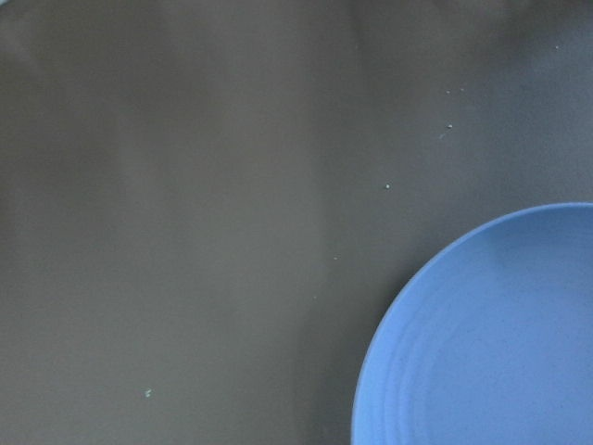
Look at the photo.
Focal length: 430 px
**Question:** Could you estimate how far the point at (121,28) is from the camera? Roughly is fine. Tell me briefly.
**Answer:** Roughly 25 cm.

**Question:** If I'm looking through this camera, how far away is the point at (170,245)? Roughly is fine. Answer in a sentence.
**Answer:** That's 25 cm.

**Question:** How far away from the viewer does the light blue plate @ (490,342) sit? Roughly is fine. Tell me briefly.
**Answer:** Maybe 24 cm.

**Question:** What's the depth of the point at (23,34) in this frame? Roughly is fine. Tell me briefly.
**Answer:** About 25 cm.

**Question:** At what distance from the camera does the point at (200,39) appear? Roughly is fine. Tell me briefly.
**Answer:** Around 25 cm.

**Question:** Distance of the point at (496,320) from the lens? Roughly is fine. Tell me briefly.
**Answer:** Maybe 24 cm.

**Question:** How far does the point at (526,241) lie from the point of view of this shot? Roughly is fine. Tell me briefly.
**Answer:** Close to 24 cm.

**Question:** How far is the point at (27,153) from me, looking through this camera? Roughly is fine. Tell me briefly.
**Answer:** Looks like 25 cm.

